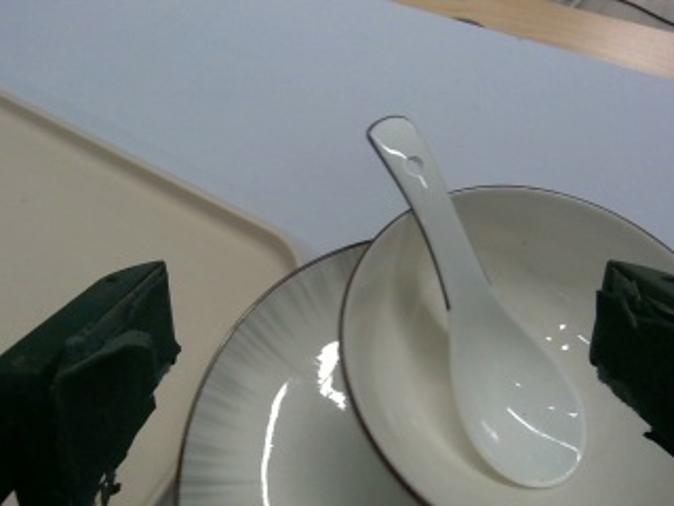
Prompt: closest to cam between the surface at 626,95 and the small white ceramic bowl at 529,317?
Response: small white ceramic bowl at 529,317

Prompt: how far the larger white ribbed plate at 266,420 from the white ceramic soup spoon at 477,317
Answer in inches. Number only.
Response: 3.6

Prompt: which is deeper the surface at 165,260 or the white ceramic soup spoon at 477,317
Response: surface at 165,260

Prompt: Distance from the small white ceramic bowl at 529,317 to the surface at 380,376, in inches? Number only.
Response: 2.4

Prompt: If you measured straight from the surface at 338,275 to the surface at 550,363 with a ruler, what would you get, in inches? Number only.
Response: 3.6

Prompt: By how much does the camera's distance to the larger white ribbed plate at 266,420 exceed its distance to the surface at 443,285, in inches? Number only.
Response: 1.0

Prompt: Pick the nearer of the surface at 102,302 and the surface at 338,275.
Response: surface at 102,302

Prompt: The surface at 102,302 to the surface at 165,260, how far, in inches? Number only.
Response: 6.7

